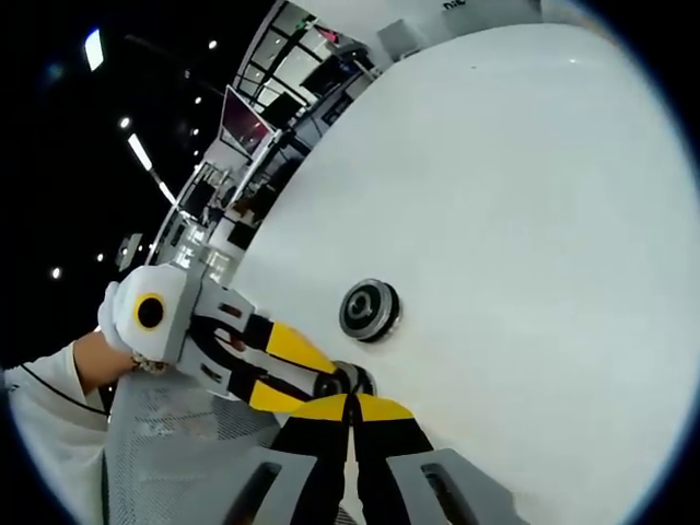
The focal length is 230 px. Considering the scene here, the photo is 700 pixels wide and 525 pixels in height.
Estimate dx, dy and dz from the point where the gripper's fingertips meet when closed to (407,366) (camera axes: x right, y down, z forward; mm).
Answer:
(28, -11, 1)

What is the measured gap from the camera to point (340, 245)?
0.770 feet

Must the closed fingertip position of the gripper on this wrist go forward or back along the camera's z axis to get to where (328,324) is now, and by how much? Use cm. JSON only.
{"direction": "forward", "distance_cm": 6.8}

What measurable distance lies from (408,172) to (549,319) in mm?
188

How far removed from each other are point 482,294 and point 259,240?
483mm

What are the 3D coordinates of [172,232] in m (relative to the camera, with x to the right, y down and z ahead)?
(-4.270, -1.150, 4.190)

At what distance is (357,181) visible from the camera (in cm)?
28.1

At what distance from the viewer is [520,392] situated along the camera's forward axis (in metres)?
0.077

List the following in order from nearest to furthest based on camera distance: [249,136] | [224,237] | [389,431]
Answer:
[389,431]
[249,136]
[224,237]

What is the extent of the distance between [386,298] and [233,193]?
0.843m

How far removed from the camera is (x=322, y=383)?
0.456 feet

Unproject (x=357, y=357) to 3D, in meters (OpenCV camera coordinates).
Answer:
(0.003, 0.053, 0.156)

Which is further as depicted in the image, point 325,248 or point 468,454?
point 325,248

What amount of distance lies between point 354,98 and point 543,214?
7.740ft

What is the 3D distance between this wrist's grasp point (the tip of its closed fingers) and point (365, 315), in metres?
0.044

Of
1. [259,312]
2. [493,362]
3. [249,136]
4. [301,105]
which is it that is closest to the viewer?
[493,362]

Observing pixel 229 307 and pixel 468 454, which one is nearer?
pixel 468 454

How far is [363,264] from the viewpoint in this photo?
7.71 inches

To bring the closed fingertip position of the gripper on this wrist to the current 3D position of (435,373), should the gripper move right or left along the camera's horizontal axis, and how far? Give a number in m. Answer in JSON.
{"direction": "right", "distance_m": 0.041}

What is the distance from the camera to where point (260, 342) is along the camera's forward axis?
14.2 centimetres

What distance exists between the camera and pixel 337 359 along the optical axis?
0.167 m

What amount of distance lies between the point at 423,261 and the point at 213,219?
163.76 inches

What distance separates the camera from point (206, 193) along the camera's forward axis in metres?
2.967

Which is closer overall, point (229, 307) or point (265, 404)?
point (265, 404)

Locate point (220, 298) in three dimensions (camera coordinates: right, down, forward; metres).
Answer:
(-0.102, 0.013, 0.158)

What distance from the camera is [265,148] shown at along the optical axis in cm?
54.6

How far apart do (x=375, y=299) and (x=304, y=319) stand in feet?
0.338
